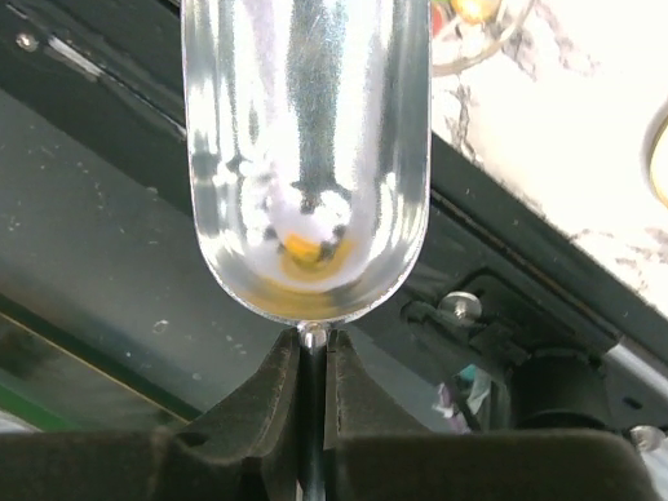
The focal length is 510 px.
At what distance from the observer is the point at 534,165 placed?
290 mm

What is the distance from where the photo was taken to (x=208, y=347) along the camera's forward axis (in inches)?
18.14

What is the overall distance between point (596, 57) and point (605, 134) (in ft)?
0.136

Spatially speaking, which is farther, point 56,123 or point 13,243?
point 13,243

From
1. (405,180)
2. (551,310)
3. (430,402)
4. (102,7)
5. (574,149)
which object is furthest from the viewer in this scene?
(430,402)

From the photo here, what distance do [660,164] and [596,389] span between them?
0.488ft

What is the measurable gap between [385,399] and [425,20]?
101 millimetres

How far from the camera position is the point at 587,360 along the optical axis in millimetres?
343

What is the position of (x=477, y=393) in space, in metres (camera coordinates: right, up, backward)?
(0.116, -0.115, -0.403)

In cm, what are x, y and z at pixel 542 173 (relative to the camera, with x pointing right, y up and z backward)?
(11.9, 4.4, -29.1)

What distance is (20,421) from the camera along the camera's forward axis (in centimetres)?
60.6

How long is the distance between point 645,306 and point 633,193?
0.287ft

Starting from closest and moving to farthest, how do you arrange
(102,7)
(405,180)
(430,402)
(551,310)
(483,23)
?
(405,180), (483,23), (102,7), (551,310), (430,402)

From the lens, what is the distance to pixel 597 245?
0.306 metres

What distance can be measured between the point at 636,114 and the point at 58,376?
0.582 meters

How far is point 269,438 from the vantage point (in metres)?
0.069

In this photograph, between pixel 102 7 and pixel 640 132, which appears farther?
pixel 102 7

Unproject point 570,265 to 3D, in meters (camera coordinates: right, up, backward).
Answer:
(0.153, -0.010, -0.326)

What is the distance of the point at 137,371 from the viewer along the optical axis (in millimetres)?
510

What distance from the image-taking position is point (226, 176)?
0.433 ft

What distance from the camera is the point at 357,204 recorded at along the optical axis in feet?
0.441

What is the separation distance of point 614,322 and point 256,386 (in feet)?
1.055

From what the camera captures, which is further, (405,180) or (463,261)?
(463,261)
